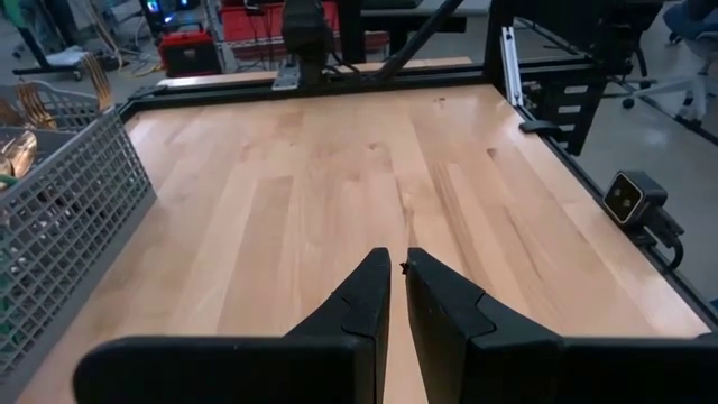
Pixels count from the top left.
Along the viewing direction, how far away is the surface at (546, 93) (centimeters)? 78.6 cm
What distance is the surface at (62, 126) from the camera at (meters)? 0.439 m
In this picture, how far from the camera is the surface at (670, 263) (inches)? 14.2 in
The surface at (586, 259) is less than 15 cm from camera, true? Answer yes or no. No
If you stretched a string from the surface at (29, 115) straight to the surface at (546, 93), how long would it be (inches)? 34.6 in
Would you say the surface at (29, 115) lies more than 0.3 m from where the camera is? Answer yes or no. Yes
